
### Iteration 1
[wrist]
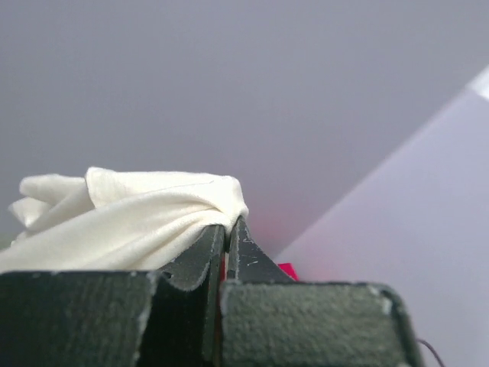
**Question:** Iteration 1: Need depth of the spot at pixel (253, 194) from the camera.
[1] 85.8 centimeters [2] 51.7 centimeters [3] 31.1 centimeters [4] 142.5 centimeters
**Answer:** [1]


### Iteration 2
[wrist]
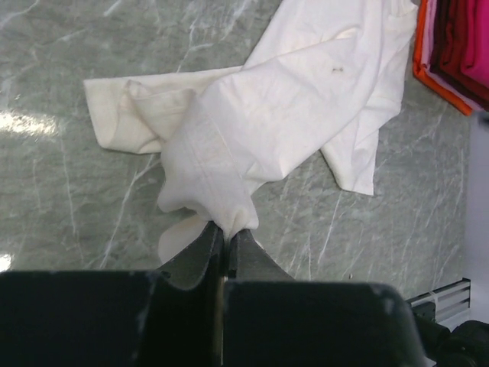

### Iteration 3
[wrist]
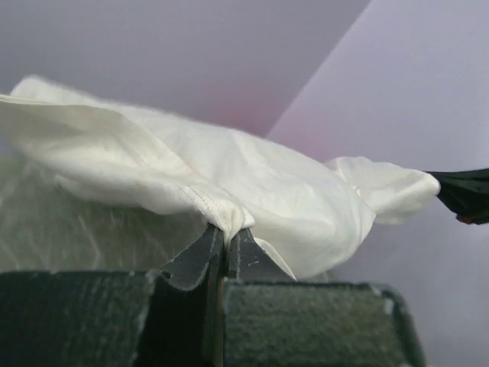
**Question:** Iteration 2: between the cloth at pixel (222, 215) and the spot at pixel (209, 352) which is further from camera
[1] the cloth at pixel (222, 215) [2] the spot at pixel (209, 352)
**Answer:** [1]

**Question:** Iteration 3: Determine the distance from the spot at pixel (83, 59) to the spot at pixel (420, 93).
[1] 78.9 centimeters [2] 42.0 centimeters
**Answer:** [1]


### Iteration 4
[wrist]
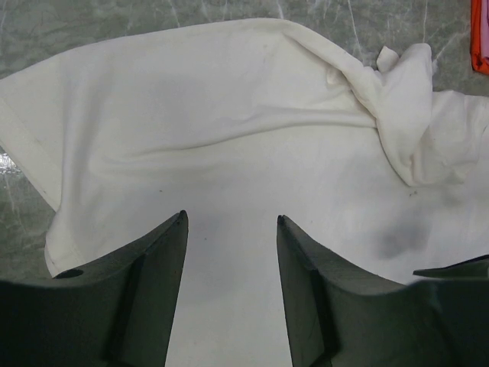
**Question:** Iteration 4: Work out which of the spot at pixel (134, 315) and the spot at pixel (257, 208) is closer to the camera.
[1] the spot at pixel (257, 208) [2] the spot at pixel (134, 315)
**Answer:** [2]

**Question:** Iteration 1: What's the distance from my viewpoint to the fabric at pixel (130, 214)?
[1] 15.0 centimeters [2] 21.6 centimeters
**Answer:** [1]

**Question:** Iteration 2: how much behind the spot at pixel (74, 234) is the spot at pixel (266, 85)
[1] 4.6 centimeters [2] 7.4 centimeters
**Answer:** [2]

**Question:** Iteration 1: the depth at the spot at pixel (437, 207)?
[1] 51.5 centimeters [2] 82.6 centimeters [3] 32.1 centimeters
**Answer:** [2]

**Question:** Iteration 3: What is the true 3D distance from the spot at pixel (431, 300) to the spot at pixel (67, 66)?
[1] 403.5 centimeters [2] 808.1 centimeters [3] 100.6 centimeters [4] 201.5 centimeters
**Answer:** [3]

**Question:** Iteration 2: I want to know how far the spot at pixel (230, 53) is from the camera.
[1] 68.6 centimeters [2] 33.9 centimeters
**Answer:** [2]

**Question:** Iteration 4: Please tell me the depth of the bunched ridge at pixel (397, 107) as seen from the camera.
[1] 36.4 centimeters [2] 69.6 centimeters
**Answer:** [1]

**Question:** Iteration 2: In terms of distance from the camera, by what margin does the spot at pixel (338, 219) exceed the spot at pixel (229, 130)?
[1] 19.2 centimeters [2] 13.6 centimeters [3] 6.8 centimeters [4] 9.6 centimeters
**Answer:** [2]

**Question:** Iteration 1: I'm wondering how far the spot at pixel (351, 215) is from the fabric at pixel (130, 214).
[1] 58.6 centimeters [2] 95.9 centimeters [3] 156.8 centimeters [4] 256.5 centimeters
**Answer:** [2]

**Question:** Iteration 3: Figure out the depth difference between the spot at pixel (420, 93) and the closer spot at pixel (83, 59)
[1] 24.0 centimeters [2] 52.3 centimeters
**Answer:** [1]

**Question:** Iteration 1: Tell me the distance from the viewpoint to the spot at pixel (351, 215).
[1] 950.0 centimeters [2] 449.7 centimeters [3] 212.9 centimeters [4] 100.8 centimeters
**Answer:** [4]

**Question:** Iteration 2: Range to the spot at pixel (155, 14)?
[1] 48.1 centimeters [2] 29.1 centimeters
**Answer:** [2]

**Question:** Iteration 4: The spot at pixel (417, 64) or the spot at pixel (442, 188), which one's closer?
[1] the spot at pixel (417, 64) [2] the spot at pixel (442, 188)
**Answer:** [1]

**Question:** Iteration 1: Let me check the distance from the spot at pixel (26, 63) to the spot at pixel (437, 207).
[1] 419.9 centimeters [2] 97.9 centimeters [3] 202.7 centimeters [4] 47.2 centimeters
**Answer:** [2]

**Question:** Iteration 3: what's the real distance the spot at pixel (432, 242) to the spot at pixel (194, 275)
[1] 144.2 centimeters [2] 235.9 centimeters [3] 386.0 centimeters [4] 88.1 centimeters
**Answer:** [4]

